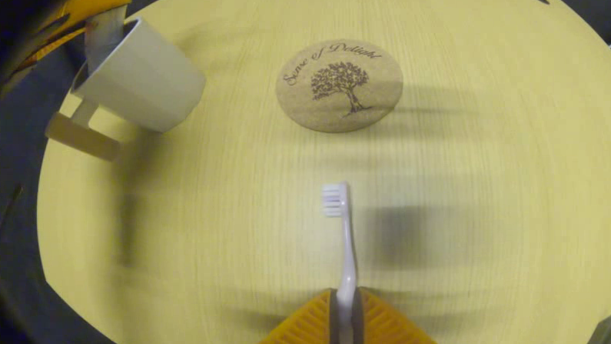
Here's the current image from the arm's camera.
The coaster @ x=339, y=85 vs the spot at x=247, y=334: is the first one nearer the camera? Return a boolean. false
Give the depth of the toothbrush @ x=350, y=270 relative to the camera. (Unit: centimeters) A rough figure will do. 13cm
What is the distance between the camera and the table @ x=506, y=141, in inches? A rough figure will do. 5in
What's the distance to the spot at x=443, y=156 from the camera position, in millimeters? 141mm
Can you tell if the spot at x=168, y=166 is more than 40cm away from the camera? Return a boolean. false
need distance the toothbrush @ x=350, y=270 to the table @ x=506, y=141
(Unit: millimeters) 142mm
